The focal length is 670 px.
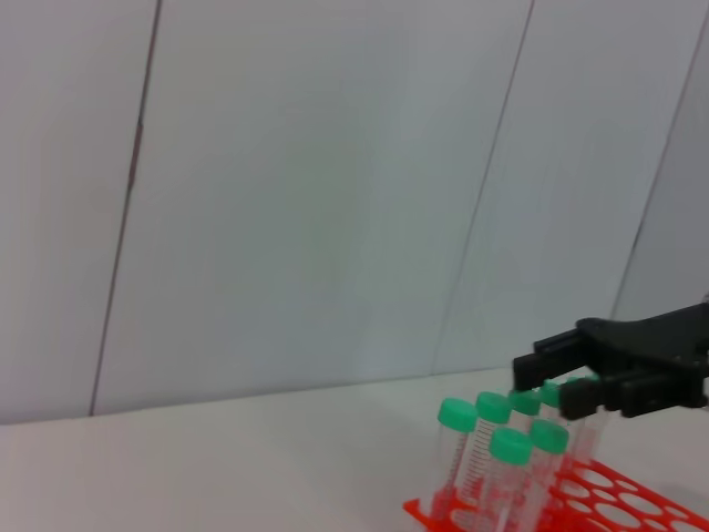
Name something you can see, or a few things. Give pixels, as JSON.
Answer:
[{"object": "test tube", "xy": [550, 390]}]

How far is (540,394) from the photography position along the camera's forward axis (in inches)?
17.43

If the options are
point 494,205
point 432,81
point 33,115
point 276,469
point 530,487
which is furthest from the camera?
point 494,205

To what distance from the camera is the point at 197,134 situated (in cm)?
51.3

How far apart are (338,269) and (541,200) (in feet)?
1.02

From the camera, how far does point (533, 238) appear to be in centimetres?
83.3

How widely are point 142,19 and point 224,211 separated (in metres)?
0.15

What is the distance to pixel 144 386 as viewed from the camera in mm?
549

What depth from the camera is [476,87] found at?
2.259ft

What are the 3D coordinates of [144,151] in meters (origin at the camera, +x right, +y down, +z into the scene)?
(-0.147, -0.085, 0.492)

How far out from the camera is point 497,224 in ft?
2.56

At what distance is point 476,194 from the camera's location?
740 millimetres

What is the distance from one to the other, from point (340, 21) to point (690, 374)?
37.9 centimetres

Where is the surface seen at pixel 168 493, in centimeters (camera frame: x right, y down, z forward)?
(-11.4, 14.4, 43.5)

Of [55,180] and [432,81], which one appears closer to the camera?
[55,180]

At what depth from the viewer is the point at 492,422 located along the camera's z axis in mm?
399

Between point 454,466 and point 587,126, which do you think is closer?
point 454,466

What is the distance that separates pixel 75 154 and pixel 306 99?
0.19m
